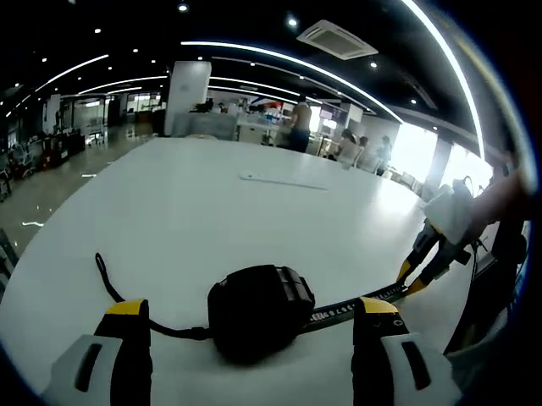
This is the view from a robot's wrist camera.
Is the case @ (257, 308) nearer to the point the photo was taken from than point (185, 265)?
yep
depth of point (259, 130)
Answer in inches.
approx. 114 inches
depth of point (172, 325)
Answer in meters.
approx. 0.14 meters
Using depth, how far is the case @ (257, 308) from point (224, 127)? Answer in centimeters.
approx. 118 centimeters
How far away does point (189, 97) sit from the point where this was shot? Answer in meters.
approx. 4.17 meters
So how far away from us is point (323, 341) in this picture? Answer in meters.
approx. 0.15 meters
